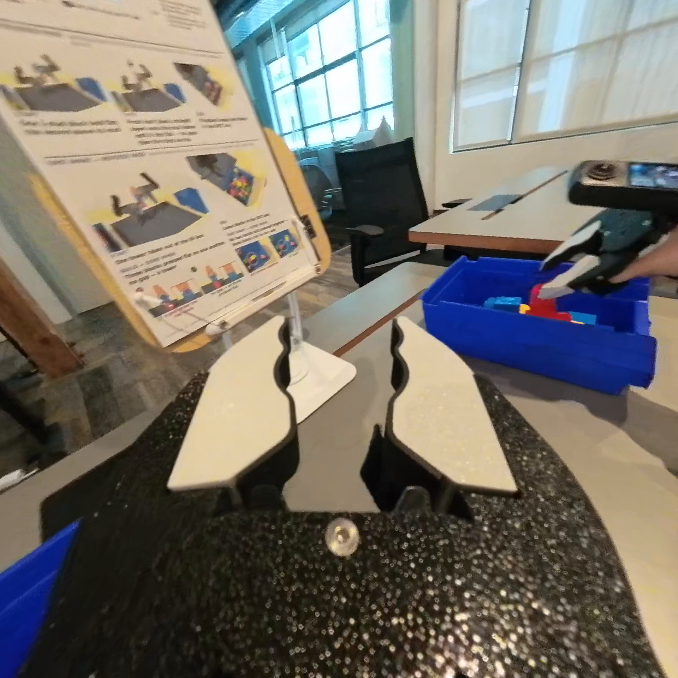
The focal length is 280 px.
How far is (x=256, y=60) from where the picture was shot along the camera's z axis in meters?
4.759

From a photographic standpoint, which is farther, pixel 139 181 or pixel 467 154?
pixel 467 154

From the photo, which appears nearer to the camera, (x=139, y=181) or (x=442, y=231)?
(x=139, y=181)

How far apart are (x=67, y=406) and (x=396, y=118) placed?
4.502 meters

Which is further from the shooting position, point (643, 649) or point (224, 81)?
point (224, 81)

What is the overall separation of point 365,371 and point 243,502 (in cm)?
44.0

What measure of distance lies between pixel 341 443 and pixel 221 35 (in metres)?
0.573

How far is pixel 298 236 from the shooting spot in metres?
0.473

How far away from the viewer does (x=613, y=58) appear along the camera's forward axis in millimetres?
2574

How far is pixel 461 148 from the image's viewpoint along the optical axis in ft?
12.125

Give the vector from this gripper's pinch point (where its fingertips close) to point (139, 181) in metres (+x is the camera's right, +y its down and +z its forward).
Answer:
(-0.220, -0.165, 0.169)

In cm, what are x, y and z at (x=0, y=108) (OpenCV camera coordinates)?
(-28.6, -19.5, 24.1)

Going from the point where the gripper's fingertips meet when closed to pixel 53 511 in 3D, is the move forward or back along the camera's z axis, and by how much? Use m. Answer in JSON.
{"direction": "forward", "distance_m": 0.218}

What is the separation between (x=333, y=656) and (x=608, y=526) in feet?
1.191

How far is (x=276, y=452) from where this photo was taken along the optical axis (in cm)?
6.8

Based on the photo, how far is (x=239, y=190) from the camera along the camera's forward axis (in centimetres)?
39.8

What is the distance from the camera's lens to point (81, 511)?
0.356 meters

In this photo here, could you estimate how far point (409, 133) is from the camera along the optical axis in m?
3.738

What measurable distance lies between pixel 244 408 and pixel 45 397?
250.3cm

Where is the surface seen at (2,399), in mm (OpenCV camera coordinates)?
(-1619, 290, 1370)

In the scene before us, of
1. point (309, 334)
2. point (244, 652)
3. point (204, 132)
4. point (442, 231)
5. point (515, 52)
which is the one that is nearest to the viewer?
point (244, 652)

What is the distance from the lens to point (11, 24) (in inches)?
9.68

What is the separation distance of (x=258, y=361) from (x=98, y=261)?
11.88 inches

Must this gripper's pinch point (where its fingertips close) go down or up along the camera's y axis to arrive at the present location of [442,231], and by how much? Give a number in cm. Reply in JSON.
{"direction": "up", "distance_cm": 29.6}

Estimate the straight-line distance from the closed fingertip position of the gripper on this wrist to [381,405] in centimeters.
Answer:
31.2

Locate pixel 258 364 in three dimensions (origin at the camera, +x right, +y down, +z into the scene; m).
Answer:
(-0.027, 0.009, 0.095)

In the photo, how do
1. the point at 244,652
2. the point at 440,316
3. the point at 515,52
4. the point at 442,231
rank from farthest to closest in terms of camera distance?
1. the point at 515,52
2. the point at 442,231
3. the point at 440,316
4. the point at 244,652
